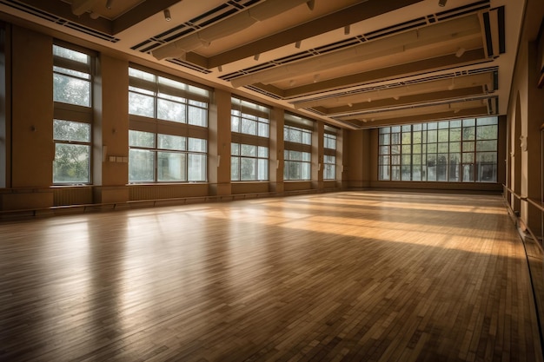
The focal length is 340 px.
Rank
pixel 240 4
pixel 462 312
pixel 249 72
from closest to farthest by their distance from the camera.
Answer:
pixel 462 312 → pixel 240 4 → pixel 249 72

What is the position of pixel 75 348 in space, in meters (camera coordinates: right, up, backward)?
(-1.47, -1.25, -2.52)

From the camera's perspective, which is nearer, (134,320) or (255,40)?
(134,320)

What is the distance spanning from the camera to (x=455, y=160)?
2509cm

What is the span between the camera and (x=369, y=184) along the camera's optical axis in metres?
29.5

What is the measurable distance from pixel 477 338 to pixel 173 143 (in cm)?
1335

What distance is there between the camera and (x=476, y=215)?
11.3 m

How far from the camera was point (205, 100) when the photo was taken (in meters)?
15.8

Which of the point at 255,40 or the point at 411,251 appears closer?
the point at 411,251

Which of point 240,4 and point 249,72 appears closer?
point 240,4

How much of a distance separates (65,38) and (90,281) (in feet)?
31.0

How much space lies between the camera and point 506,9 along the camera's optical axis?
7.78 meters

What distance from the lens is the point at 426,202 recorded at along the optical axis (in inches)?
645

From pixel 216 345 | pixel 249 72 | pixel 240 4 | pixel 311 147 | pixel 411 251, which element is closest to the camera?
pixel 216 345

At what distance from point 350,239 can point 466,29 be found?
6.45 m

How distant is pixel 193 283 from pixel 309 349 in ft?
6.46

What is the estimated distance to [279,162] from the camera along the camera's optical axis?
66.1 feet

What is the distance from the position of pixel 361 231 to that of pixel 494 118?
70.2ft

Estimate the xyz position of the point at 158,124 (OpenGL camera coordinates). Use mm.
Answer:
(-4616, 2299, -13750)

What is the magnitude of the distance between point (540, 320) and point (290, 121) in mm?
19770

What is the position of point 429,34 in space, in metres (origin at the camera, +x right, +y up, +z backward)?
(4.33, 4.03, -9.28)

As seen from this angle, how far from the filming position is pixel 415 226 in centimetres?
884

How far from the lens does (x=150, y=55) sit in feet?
38.2
